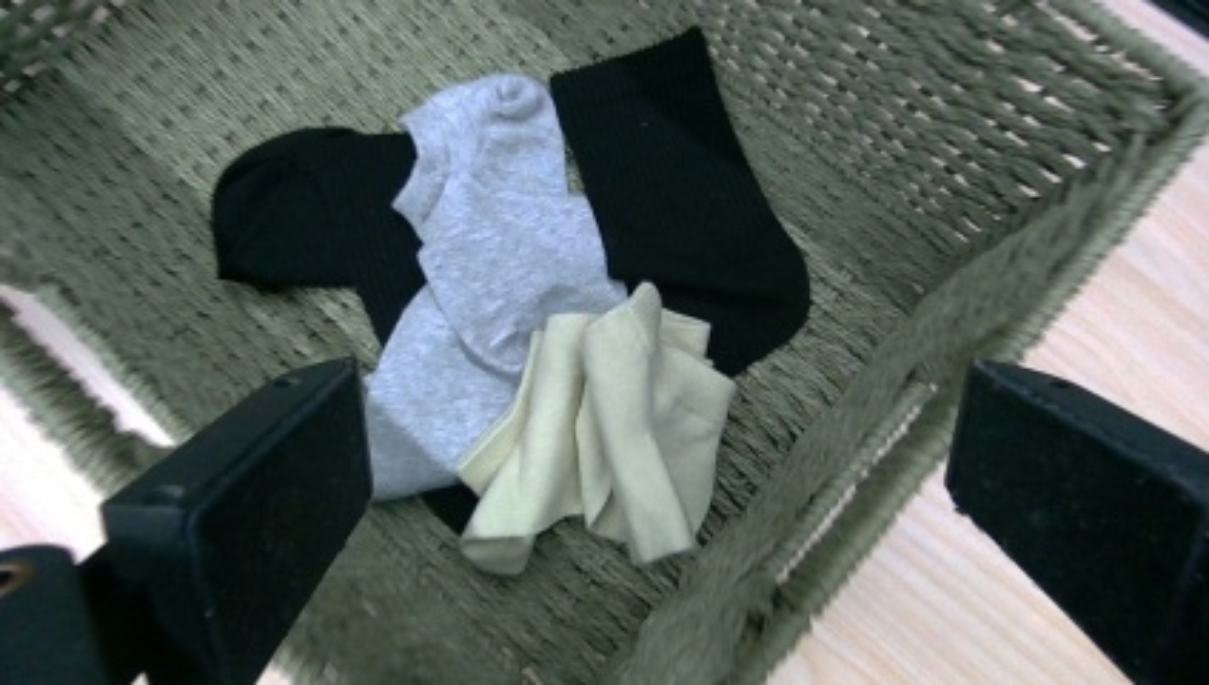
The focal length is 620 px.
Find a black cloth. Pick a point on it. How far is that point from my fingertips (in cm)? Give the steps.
Where the fingertips would meet: at (652, 378), depth ≈ 11.2 cm
Black cloth: at (694, 235), depth ≈ 26.5 cm
Forward = object depth − fingertip depth = 26.5 − 11.2 = 15.3 cm
Right of the fingertips ≈ 3.0 cm
Down from the fingertips ≈ -5.2 cm
Straight-line distance = √(forward² + right² + down²) = √(15.3² + 3.0² + (-5.2)²) = 16.4 cm
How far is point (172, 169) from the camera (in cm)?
28.4
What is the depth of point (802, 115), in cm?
27.1
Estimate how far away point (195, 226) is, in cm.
27.7
